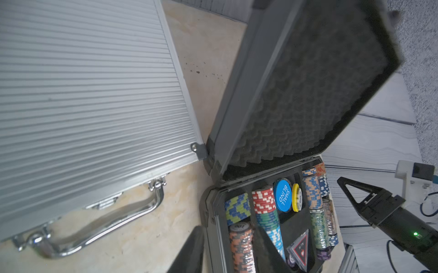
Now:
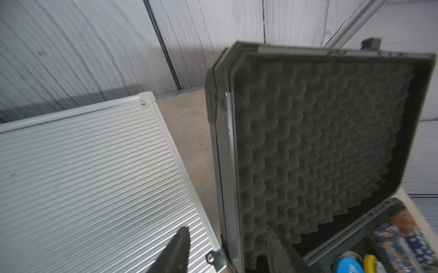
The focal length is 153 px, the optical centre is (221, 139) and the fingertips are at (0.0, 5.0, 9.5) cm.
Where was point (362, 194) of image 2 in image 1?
[304, 146]
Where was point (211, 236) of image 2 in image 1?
[197, 132]
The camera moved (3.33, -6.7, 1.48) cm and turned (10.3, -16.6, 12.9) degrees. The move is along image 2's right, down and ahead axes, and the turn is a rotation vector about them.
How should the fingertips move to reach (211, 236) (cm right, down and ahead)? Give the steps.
Same point in image 1: (197, 132)
Lens distortion: small, but non-square pixels can throw off triangulation
Estimated depth ≈ 15.4 cm
Right of the camera ≈ -1.0 cm
Down from the camera ≈ 9.1 cm
Offset = (right, down, depth) - fingertips = (-1.0, 9.1, 15.4) - (0.0, 5.0, 9.5) = (-1.0, 4.1, 5.9) cm
Between the fingers? no
